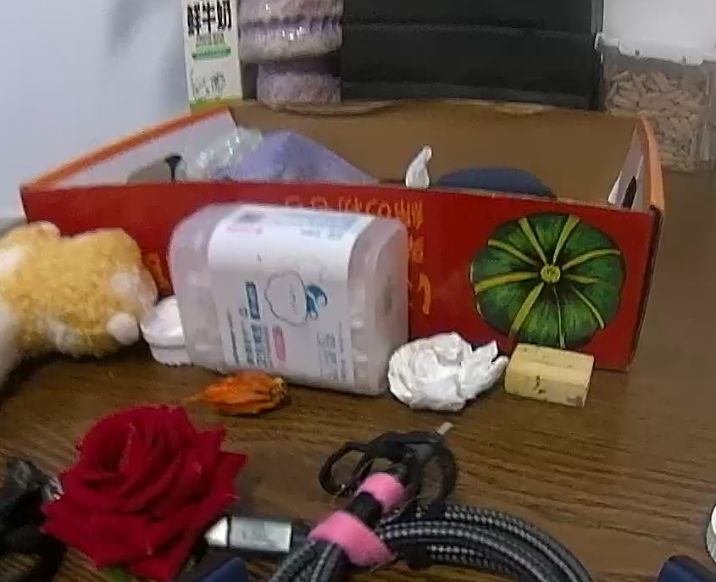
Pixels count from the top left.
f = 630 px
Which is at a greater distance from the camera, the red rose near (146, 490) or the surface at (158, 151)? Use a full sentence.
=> Depth comparison of the red rose near (146, 490) and the surface at (158, 151): the farther is the surface at (158, 151).
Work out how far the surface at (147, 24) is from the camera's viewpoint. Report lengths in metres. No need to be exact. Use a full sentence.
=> From the viewpoint of this photo, the surface at (147, 24) is 0.87 m away.
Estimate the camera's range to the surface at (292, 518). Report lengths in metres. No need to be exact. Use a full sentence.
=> From the viewpoint of this photo, the surface at (292, 518) is 0.19 m away.
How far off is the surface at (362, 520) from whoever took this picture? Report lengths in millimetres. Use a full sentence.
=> Along the camera's viewing axis, the surface at (362, 520) is 156 mm out.
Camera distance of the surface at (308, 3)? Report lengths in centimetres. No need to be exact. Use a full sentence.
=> The camera is separated from the surface at (308, 3) by 64 cm.
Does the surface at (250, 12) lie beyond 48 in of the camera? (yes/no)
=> No
